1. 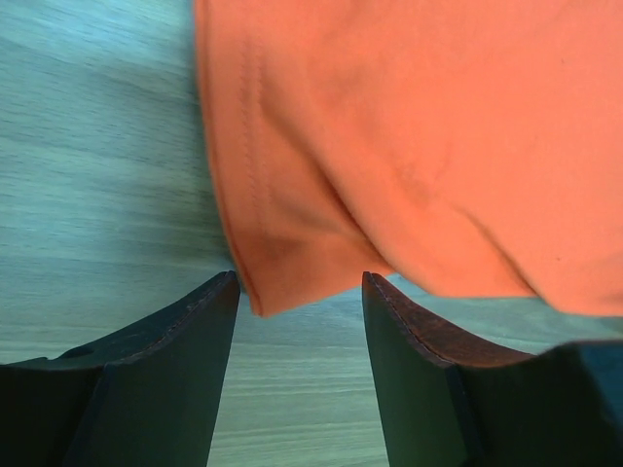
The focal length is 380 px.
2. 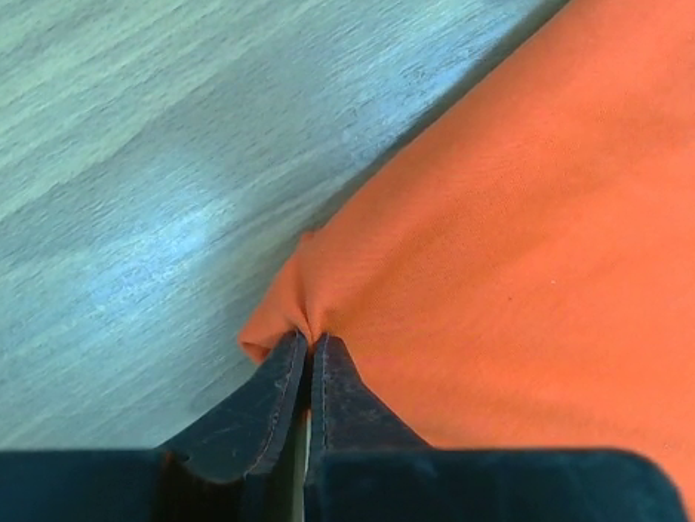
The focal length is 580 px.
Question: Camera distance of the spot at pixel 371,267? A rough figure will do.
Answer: 6 inches

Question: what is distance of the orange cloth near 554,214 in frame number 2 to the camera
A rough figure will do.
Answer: 7 inches

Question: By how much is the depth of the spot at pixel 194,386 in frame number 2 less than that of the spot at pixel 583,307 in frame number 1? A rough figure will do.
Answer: 3 inches

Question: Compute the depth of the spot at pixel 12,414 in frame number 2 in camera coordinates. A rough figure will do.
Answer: 7 inches

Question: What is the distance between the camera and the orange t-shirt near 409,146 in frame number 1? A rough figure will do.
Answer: 7 inches

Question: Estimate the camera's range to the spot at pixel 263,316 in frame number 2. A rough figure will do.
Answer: 6 inches

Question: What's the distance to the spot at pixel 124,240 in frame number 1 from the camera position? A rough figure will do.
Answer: 6 inches

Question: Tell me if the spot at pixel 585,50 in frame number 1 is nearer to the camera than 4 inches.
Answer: No

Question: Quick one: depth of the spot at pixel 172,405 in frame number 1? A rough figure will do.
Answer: 3 inches

